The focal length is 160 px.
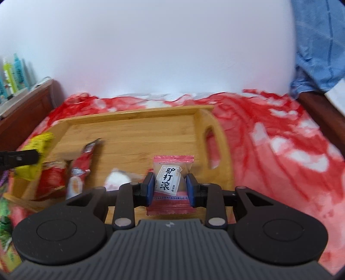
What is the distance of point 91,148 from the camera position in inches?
9.67

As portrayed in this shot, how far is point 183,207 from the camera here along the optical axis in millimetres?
127

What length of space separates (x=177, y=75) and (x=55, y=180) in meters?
0.478

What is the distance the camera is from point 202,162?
21.6 centimetres

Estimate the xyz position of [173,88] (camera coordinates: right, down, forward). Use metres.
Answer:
(0.011, -0.172, 0.555)

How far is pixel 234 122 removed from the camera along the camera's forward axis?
0.310 m

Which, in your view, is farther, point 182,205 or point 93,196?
point 182,205

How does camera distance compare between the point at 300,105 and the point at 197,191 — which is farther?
the point at 300,105

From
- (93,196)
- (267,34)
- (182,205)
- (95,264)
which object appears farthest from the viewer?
(267,34)

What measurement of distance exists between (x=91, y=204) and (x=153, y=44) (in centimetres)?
52.3

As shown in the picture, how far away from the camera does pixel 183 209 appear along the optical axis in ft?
0.416

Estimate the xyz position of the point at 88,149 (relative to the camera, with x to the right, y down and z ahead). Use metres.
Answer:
(-0.135, 0.020, 0.242)

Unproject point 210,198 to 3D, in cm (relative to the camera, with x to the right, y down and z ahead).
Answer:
(2.1, 3.2, 7.9)

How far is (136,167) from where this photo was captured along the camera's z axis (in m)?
0.228

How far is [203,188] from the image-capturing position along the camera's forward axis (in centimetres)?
10.1

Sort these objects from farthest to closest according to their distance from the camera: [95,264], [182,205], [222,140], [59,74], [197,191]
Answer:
1. [59,74]
2. [222,140]
3. [182,205]
4. [197,191]
5. [95,264]

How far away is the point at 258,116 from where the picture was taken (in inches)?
13.17

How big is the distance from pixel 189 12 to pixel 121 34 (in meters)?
0.234

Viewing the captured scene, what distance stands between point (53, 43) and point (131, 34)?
0.360 metres

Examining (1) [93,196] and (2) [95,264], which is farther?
(1) [93,196]

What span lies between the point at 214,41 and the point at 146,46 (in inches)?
8.72

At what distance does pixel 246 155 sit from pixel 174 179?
0.474 ft

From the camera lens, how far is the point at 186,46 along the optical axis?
0.459 metres
